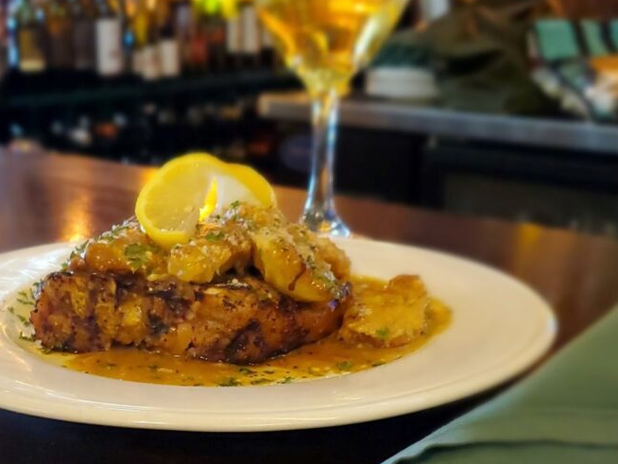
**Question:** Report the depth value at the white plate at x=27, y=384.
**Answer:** The camera sees the white plate at x=27, y=384 at a depth of 56 centimeters.

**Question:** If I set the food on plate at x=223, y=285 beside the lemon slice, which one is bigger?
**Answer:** Of the food on plate at x=223, y=285 and the lemon slice, the one you would call bigger is the food on plate.

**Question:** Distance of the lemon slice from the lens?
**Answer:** From where the picture was taken, the lemon slice is about 64 centimeters away.

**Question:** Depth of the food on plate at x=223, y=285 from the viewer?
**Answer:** Looking through the camera, the food on plate at x=223, y=285 is about 60 centimeters away.

